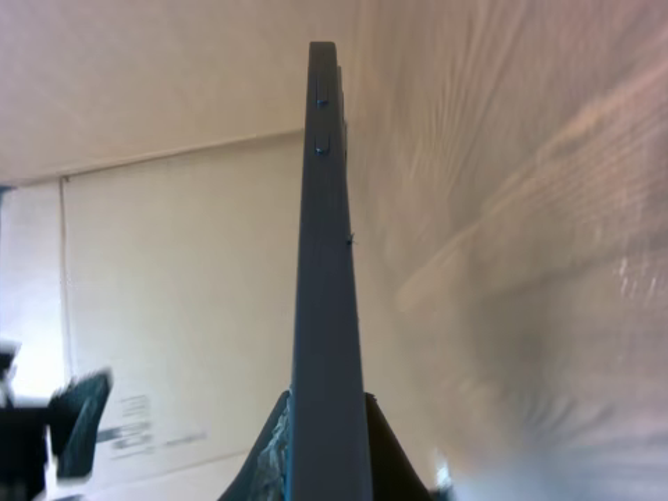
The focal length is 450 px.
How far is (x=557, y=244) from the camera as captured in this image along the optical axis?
0.290 m

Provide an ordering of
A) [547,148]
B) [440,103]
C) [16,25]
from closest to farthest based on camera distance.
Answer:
1. [547,148]
2. [440,103]
3. [16,25]

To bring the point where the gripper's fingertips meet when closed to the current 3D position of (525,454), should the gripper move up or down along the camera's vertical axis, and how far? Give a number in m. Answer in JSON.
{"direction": "down", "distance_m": 0.160}

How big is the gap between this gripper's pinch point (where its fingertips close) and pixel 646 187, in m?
0.194

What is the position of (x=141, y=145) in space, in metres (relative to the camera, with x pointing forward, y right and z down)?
(0.865, -0.368, -0.201)

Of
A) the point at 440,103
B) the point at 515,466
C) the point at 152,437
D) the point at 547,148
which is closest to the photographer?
the point at 547,148

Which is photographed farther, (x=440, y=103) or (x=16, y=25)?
(x=16, y=25)

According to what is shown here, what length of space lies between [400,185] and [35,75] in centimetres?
53.9

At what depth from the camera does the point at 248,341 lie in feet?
2.886

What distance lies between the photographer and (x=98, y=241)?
2.946ft

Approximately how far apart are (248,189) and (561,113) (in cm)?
77.3

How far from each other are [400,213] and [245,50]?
1.120ft

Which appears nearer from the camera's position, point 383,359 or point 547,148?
point 547,148

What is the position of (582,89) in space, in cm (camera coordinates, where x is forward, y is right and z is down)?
(23.2, 13.0, -8.4)

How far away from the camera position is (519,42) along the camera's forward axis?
0.276m

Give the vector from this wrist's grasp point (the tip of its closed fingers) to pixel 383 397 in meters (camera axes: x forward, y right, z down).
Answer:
(0.799, 0.097, 0.256)

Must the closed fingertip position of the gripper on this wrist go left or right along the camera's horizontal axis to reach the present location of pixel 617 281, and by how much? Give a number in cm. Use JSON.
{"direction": "right", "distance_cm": 15.3}

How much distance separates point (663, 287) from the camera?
21.1cm

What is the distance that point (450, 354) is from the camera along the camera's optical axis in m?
0.603

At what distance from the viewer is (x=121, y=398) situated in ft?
2.722

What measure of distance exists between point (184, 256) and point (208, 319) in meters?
0.135

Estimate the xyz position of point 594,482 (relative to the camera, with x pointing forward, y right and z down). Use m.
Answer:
(0.316, 0.186, 0.165)

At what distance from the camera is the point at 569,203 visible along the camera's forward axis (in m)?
0.267

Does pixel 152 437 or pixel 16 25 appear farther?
pixel 152 437

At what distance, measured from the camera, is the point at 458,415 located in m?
0.632

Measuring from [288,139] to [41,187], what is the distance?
1.679 feet

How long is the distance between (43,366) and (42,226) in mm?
273
